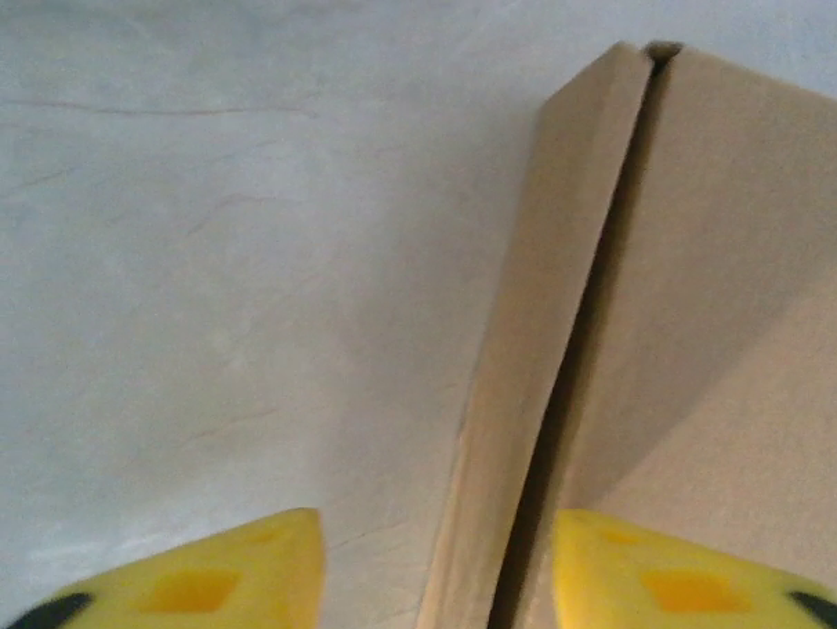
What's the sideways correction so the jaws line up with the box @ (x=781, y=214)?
right by 6.0 centimetres
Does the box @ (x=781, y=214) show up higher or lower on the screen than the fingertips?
higher
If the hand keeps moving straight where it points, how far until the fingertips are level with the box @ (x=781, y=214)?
2.6 centimetres
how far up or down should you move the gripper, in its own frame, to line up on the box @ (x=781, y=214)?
up by 5.0 centimetres
